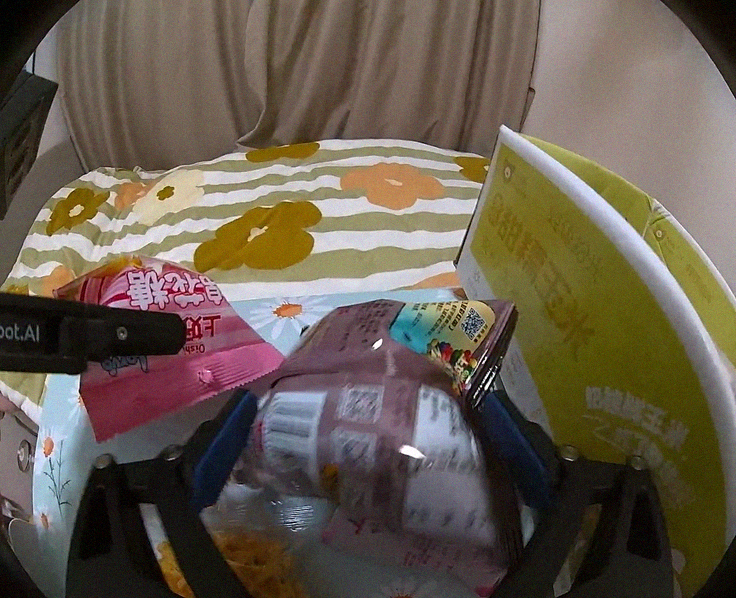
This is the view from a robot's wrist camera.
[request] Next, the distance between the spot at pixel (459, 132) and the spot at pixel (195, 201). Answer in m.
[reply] 1.126 metres
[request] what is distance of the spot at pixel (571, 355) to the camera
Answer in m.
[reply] 0.096 metres
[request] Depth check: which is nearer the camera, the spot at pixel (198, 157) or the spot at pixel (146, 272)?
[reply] the spot at pixel (146, 272)
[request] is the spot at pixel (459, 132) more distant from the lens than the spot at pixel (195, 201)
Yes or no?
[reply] yes
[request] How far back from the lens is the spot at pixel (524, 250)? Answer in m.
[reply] 0.124 metres
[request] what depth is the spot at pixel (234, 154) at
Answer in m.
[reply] 0.826 metres
